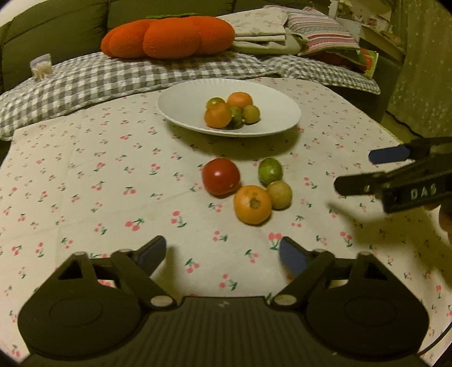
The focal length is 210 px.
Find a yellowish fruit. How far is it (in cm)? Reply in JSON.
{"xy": [279, 194], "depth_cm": 18.9}
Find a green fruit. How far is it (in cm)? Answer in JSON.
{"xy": [270, 171], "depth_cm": 20.8}
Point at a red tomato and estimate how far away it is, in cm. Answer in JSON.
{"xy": [221, 176], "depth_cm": 19.3}
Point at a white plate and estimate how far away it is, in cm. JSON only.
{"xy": [181, 110], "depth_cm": 28.8}
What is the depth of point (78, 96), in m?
0.325
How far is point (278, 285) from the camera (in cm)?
14.7
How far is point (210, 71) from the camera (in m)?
0.426
